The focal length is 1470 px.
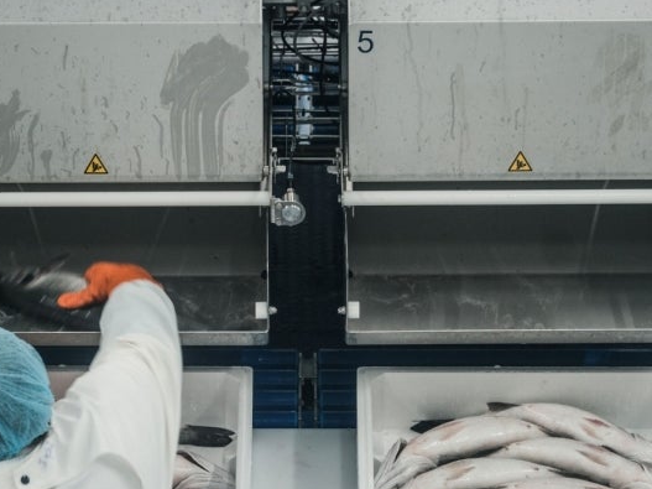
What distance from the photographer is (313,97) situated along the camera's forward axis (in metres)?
4.28

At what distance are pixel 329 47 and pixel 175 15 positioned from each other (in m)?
1.00

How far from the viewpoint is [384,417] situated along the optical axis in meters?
3.84

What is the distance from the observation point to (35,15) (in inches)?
138

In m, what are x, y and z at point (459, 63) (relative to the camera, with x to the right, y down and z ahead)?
(0.32, -0.43, 3.54)

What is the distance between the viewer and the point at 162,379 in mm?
2687

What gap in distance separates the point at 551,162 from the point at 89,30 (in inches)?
45.9

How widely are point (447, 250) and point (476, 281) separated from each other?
0.41ft

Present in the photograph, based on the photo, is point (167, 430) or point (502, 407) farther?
point (502, 407)

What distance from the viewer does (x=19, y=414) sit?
2370 millimetres

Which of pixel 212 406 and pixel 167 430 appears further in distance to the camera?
pixel 212 406

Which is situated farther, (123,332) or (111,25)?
(111,25)

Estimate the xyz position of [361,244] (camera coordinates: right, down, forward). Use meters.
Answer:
(0.10, 0.00, 3.92)

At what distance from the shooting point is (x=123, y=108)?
3.57 meters

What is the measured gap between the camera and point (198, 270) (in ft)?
12.7

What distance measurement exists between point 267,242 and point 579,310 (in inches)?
32.4

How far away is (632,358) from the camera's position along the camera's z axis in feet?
13.3

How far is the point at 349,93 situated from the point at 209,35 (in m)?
0.36

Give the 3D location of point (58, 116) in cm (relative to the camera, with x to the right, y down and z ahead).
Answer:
(-65, -31, 357)

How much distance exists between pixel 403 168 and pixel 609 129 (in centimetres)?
51

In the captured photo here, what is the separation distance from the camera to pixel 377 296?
3.81m
